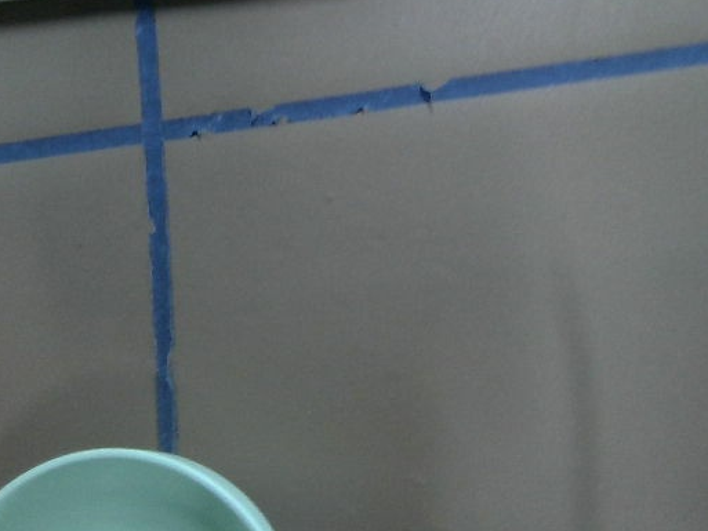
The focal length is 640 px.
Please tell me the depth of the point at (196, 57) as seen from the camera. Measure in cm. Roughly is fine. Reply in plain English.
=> I'd say 30 centimetres.
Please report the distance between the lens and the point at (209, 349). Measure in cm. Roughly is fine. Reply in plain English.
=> That's 29 centimetres.
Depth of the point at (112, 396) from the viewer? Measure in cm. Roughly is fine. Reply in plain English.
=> Somewhere near 29 centimetres.
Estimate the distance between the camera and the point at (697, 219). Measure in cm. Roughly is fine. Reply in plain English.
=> Looks like 27 centimetres.
